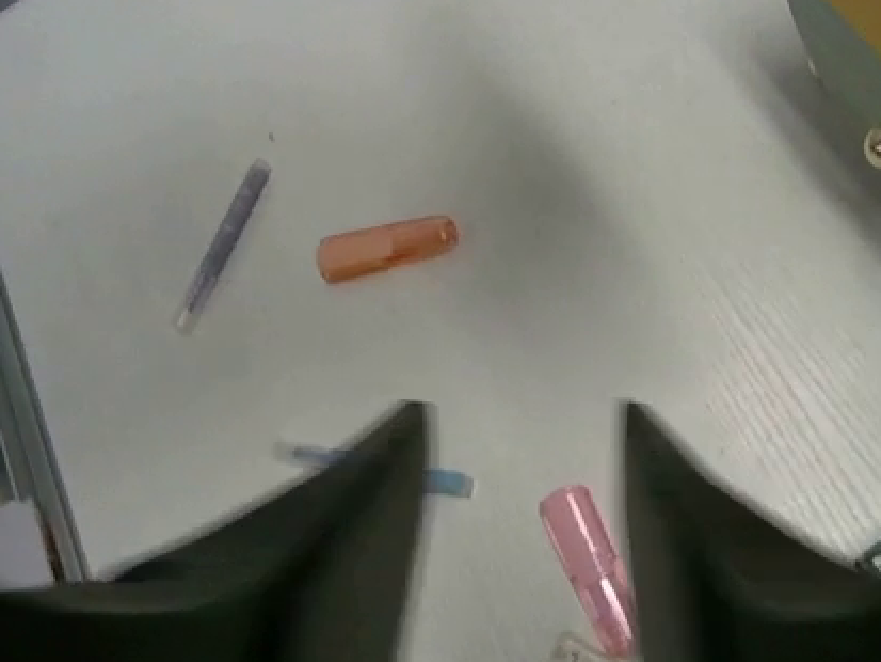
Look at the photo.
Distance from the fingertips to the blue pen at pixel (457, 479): 30.6 centimetres.
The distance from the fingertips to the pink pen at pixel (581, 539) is 28.2 centimetres.
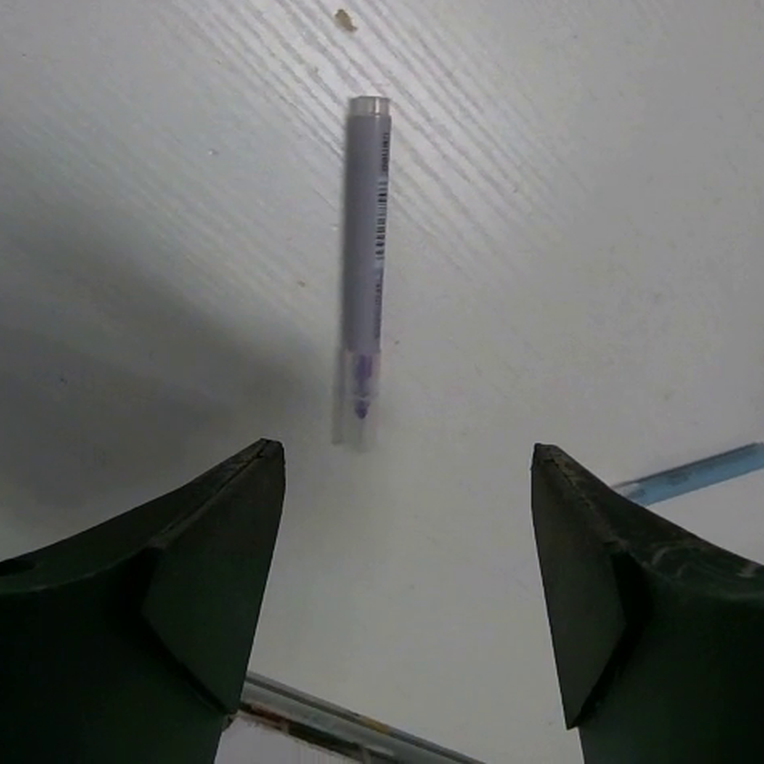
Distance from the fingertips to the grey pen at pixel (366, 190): 9.6 centimetres.
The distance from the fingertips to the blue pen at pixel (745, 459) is 22.6 centimetres.
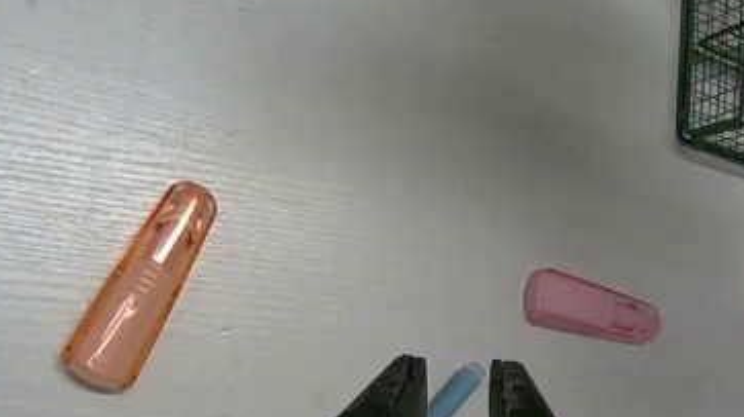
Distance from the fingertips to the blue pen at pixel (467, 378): 23.2 centimetres.
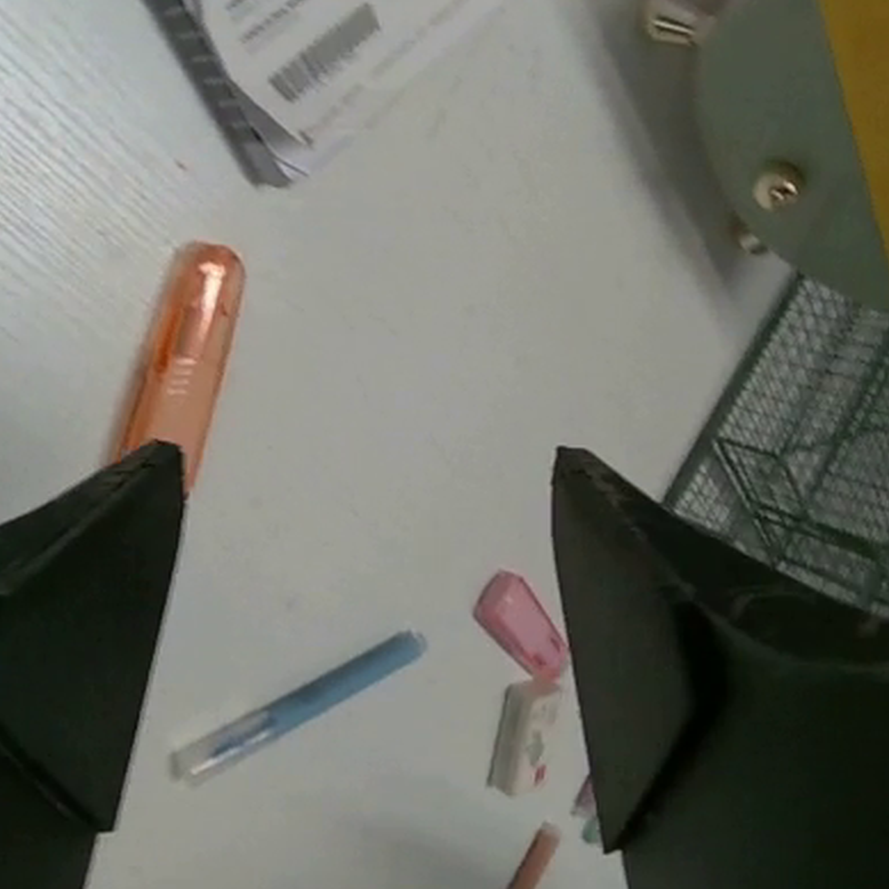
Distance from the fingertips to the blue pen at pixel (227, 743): 23.6 centimetres.
